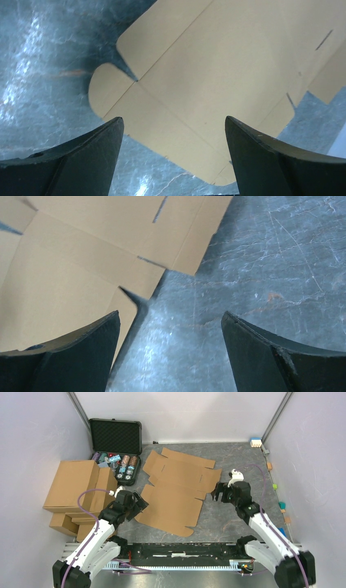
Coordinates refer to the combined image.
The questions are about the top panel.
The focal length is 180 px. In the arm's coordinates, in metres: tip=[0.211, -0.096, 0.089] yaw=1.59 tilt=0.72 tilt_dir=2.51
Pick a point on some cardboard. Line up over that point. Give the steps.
Cardboard: pixel (228, 73)
Going straight down, the gripper lands at: (142, 94)
Offset right in the picture ≈ 0.140 m
Offset up in the picture ≈ 0.013 m
Picture right, in the arm's axes = (cos(yaw), sin(yaw)) = (cos(1.59), sin(1.59)) = (-0.019, 1.000)
Picture up, in the arm's axes = (-sin(yaw), cos(yaw)) = (-1.000, -0.019)
Move = offset right · picture right + offset up · picture up = 0.140 · (-0.019, 1.000) + 0.013 · (-1.000, -0.019) = (-0.016, 0.140) m
Goal = tip + move = (0.211, -0.096) + (-0.016, 0.140) = (0.195, 0.044) m
Distance to move = √((-0.016)² + 0.140²) = 0.141 m
Lined up to begin with (within 0.02 m)? 0.141 ≥ 0.02, so no
